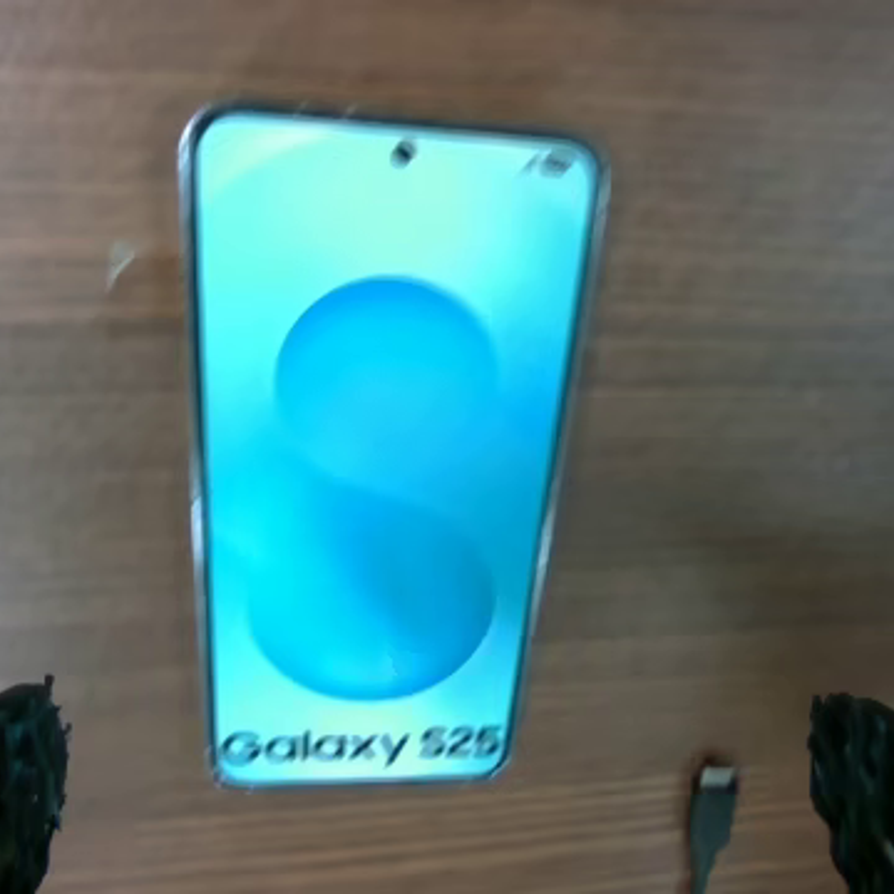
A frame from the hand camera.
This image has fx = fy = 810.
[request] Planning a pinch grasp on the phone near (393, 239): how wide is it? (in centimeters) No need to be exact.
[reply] 7cm.
